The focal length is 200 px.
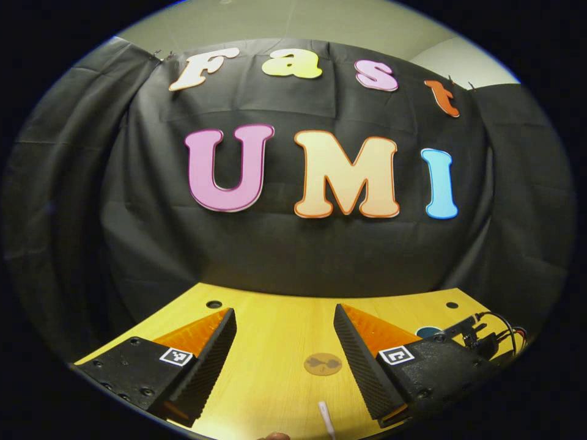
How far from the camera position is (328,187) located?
0.568 meters

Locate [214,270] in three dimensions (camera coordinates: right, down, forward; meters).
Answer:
(-0.282, 0.204, 0.636)

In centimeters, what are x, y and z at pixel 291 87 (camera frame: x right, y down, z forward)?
(-0.2, -52.5, 53.1)

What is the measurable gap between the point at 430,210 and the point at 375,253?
0.884ft

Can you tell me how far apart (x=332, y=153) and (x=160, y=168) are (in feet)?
1.884

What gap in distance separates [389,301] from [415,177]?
498 mm

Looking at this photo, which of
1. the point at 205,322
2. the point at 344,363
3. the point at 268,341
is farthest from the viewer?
the point at 268,341

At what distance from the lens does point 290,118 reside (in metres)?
0.544

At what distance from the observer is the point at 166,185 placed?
1.812 feet

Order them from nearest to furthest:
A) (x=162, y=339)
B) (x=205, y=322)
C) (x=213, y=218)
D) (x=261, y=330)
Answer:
1. (x=162, y=339)
2. (x=205, y=322)
3. (x=261, y=330)
4. (x=213, y=218)

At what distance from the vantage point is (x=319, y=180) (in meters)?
0.563

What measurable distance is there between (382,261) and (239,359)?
53.9cm

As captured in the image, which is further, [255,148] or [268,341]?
[255,148]

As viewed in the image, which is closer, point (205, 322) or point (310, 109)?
point (205, 322)

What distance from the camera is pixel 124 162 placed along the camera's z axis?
1.636ft

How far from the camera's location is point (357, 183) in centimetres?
56.2

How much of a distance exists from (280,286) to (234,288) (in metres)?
0.171

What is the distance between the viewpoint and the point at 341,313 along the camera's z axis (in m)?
0.127

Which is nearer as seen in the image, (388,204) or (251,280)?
(388,204)

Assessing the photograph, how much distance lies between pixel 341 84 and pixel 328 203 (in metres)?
0.517

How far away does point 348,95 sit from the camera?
537mm

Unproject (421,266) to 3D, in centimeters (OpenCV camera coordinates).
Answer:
(47.7, 19.0, 59.5)

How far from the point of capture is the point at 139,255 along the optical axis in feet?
1.776
